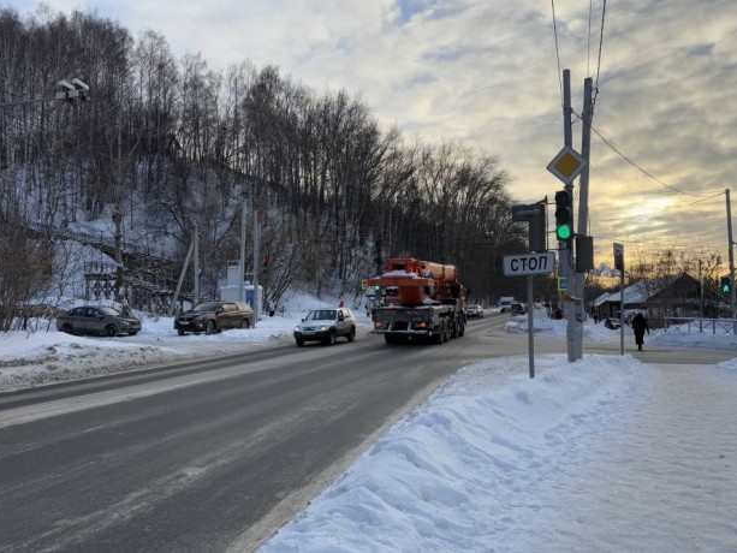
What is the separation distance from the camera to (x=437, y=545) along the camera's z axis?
13.1ft

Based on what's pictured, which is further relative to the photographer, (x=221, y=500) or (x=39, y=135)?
(x=39, y=135)

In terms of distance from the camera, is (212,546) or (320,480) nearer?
(212,546)

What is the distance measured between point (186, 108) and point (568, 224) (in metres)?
64.1

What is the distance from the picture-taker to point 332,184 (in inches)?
2712

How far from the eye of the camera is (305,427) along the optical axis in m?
8.59

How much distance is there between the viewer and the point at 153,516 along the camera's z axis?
4.94 m

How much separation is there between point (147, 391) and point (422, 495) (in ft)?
28.7

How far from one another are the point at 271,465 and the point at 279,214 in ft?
182

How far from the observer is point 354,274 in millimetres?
66693

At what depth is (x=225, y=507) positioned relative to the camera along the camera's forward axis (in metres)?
5.20

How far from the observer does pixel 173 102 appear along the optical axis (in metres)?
68.4

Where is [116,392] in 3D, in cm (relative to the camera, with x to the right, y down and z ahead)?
(-504, 232, 1188)

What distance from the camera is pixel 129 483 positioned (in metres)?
5.84

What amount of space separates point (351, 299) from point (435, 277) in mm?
36334

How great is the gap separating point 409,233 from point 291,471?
71359mm

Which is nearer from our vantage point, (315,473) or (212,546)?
(212,546)

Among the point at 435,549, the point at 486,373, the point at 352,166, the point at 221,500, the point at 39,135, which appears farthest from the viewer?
the point at 352,166

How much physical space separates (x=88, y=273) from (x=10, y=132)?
21978mm

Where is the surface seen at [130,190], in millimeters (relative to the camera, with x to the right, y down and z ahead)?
(-25577, -9239, 63892)

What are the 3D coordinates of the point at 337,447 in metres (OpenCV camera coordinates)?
(-0.39, 2.13, 7.38)

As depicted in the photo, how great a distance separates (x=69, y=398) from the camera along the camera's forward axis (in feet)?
36.6

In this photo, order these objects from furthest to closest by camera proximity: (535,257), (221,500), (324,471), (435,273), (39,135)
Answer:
(39,135) > (435,273) > (535,257) > (324,471) > (221,500)
